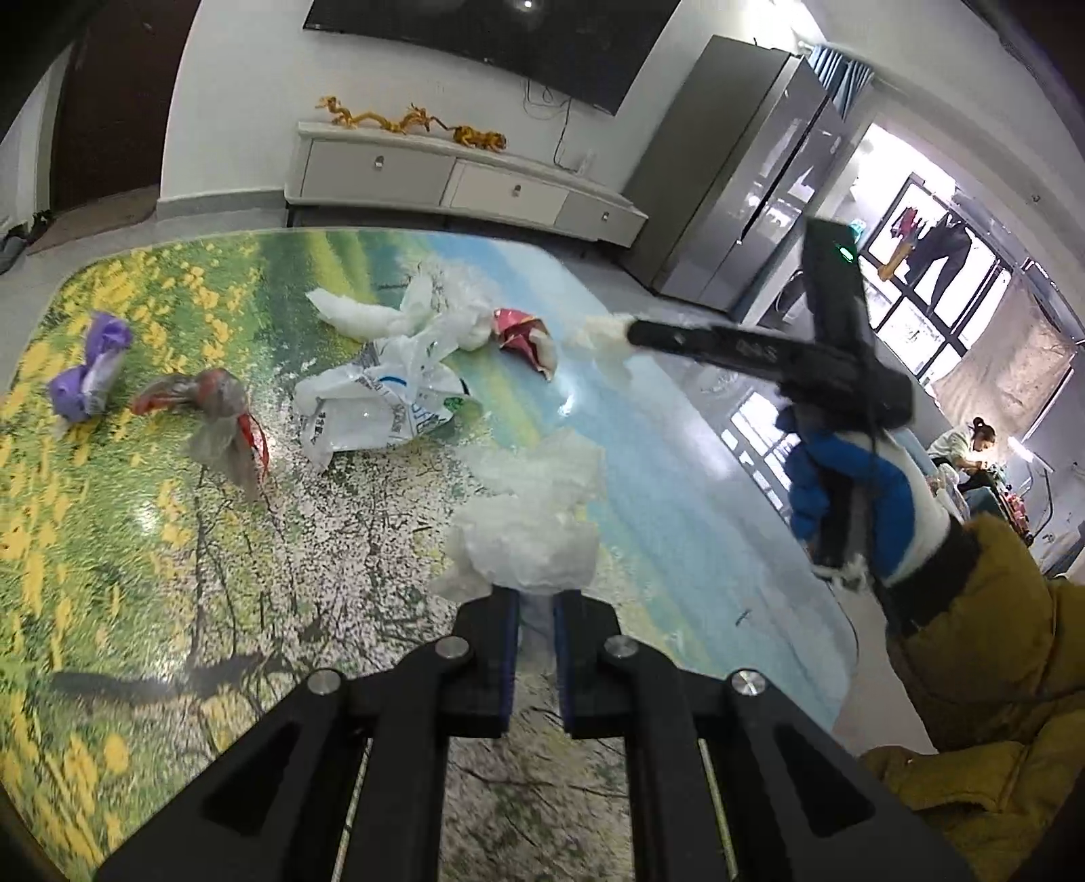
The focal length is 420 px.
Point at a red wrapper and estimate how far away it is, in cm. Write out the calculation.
Pixel: (521, 332)
Opposite edges: (493, 314), (556, 358)
Span in the image = sqrt((556 - 493)^2 + (358 - 314)^2) = 77 px
Actual span: about 5.8 cm
Depth = focal length * actual span / span in the image = 420 * 5.8 / 77 = 31.6 cm
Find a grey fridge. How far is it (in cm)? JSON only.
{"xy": [747, 139], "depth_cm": 143.0}
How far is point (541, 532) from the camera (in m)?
0.103
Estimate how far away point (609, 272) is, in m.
2.105
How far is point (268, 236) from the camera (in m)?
0.301
